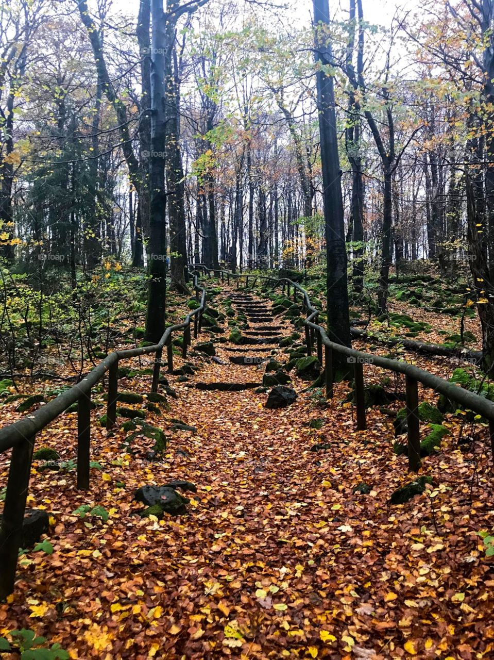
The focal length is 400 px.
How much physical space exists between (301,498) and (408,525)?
1.20m

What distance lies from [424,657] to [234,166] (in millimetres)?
30743

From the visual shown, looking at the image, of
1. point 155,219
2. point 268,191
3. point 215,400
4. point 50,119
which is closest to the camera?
point 215,400

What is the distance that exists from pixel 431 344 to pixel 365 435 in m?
4.37

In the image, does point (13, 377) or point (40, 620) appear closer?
point (40, 620)

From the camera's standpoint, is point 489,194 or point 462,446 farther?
point 489,194

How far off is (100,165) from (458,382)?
1740 centimetres

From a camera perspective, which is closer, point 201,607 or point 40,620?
point 40,620

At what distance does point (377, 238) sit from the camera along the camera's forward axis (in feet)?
56.7

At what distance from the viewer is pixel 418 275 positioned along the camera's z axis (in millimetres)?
21641

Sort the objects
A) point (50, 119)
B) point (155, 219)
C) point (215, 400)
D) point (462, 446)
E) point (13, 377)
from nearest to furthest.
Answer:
point (462, 446) → point (13, 377) → point (215, 400) → point (155, 219) → point (50, 119)

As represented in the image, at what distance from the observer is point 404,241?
88.1 feet

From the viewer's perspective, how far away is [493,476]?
3.44m

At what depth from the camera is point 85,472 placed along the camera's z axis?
12.3 ft

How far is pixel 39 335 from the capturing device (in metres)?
7.75

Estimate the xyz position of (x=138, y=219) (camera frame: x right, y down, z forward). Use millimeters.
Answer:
(-6080, -6180, 22625)

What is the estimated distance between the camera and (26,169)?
1332cm

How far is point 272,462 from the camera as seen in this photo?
5.29 m

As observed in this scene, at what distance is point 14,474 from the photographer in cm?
229

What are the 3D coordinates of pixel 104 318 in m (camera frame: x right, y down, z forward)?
(-4.22, -0.33, 12.02)

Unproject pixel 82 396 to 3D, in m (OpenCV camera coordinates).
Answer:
(-1.53, 0.62, 3.76)

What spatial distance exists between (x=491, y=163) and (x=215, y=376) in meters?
7.31

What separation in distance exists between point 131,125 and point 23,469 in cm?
1733
